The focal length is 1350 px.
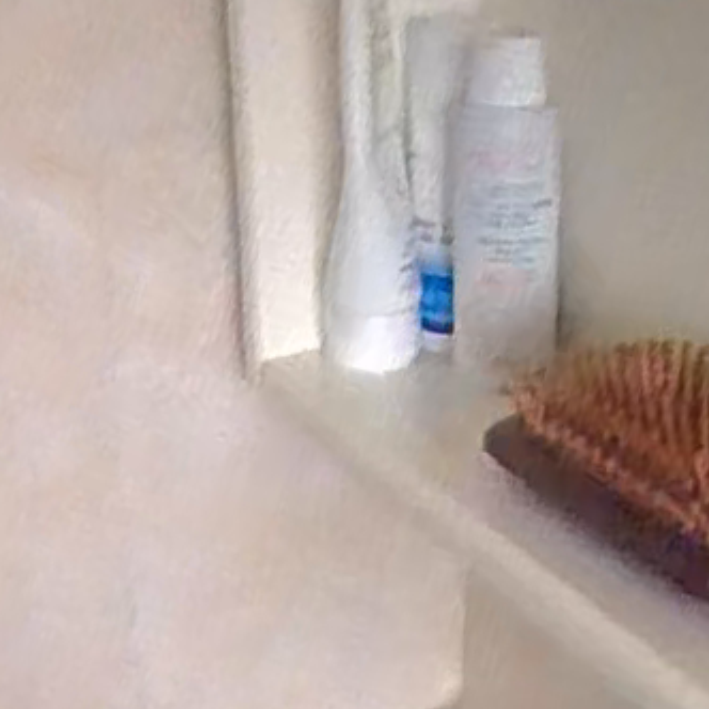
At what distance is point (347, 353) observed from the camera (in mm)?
505

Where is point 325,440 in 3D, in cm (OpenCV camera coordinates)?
(-1.1, 3.2, 50.4)

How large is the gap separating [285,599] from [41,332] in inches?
6.59

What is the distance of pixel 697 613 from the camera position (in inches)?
13.09

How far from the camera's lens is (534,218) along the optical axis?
17.20 inches

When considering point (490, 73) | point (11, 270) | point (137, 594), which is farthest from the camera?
point (137, 594)

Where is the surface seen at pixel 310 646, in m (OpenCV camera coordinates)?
(-0.020, 0.132, 0.613)

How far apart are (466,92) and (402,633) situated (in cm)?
29.3

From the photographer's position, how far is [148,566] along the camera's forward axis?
1.844ft

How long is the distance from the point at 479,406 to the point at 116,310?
15.6 centimetres

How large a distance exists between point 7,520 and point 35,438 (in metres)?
0.034

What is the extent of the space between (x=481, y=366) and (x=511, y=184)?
0.239ft

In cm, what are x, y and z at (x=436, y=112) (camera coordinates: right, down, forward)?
(2.9, -8.6, 47.9)

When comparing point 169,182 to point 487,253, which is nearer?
point 487,253

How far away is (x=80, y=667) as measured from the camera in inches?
22.13

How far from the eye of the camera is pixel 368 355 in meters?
0.508

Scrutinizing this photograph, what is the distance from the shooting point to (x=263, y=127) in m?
0.578

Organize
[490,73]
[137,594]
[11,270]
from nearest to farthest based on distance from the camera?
[490,73] < [11,270] < [137,594]

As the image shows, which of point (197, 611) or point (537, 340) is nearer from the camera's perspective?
point (537, 340)

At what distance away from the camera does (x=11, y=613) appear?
54.4cm

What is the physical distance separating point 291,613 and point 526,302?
0.215m

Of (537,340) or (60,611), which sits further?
(60,611)

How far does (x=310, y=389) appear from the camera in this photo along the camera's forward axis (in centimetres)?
50.5
